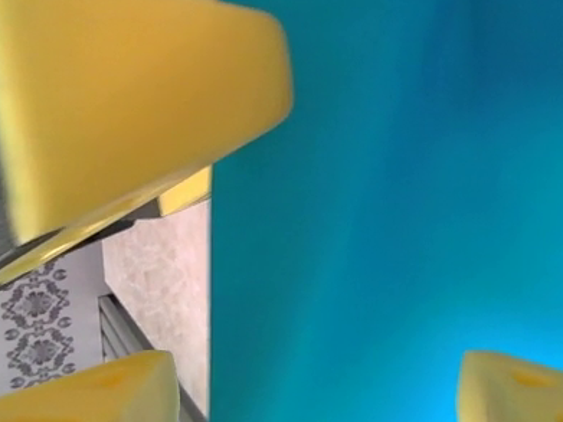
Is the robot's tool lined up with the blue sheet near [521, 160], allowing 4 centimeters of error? no
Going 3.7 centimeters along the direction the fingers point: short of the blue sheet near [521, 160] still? yes
